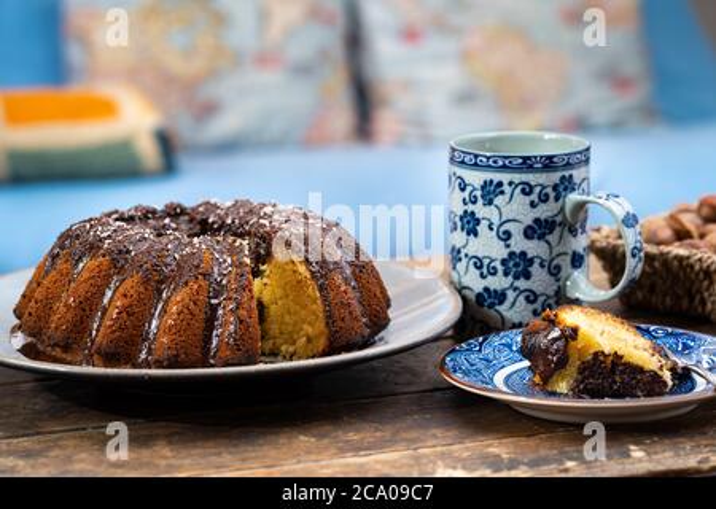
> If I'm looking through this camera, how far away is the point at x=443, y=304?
1137 millimetres
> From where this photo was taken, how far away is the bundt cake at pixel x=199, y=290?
1037 millimetres
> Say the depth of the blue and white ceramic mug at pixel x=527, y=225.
1140 millimetres
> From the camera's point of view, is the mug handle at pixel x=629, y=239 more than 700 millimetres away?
Yes
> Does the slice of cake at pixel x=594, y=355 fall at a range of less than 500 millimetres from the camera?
No
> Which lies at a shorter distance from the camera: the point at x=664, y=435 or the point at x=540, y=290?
The point at x=664, y=435
